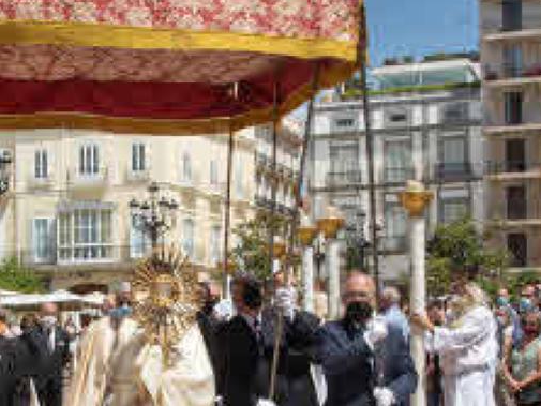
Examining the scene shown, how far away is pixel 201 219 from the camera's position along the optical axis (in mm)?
64332

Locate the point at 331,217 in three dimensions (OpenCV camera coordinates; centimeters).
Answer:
(52, 13, 1052)

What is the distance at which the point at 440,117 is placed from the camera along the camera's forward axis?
6983cm

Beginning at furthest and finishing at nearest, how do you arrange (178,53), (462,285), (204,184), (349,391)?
(204,184)
(462,285)
(178,53)
(349,391)

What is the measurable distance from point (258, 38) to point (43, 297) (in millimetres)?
20126

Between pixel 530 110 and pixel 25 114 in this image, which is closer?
pixel 25 114

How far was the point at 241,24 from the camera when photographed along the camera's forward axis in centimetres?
828

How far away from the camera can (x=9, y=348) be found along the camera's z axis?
7.01 metres

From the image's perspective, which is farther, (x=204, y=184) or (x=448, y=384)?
(x=204, y=184)

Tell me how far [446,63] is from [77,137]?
83.8 feet

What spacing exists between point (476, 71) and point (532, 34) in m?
11.0

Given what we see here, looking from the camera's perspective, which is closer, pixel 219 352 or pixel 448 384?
pixel 219 352

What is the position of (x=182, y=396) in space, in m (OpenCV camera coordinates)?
(-0.52, 1.15, 7.32)

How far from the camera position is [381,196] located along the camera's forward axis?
6928 cm

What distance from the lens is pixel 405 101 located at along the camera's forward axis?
70.8 m

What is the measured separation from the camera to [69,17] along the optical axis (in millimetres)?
7814

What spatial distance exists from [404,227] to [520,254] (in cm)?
739

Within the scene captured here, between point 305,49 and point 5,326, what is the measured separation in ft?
12.4

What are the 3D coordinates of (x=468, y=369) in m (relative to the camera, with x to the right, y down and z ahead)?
(1.88, 1.57, 11.72)

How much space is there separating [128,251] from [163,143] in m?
5.91

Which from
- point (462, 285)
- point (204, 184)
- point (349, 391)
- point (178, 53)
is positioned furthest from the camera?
point (204, 184)

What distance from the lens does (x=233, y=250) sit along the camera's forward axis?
55.5 m

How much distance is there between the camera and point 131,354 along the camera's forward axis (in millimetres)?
7438
